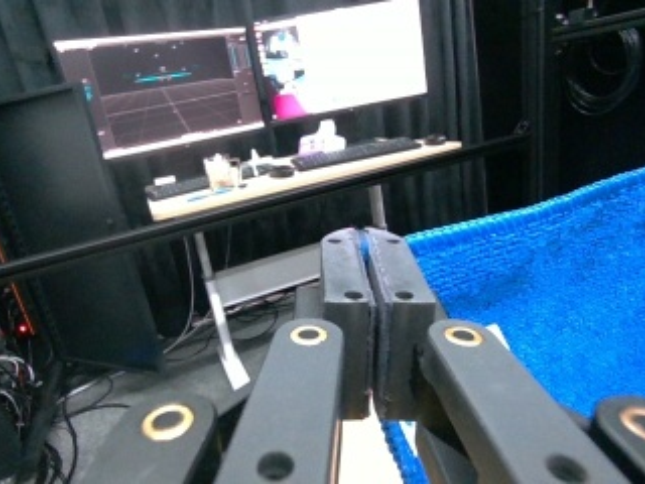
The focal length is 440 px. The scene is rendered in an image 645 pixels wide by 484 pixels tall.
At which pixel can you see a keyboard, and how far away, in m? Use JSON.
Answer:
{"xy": [353, 154], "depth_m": 1.444}

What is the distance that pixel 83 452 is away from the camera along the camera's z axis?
4.605 feet

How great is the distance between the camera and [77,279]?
1533 mm

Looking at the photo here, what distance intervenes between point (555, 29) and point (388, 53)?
1.874 feet

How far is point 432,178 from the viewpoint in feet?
7.990

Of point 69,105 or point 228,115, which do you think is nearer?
point 69,105

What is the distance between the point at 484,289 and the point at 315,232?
79.79 inches

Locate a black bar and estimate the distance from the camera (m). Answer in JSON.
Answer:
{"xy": [192, 228], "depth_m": 1.019}

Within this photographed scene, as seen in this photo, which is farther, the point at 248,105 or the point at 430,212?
the point at 430,212

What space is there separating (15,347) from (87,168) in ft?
2.514

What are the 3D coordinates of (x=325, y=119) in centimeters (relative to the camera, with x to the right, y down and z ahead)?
(1.1, -46.1, 165.4)

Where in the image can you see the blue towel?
(595, 303)

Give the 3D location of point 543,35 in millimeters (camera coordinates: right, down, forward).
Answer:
(640, -599, 1268)

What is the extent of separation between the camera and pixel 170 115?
142.7cm

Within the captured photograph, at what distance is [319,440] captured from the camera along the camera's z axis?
51 mm

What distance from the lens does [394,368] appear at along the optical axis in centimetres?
8.2

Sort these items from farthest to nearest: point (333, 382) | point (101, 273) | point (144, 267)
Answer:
point (144, 267), point (101, 273), point (333, 382)

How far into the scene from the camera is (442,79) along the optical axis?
2.289 metres

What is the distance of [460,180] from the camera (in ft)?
8.253

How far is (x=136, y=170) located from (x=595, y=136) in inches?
65.68
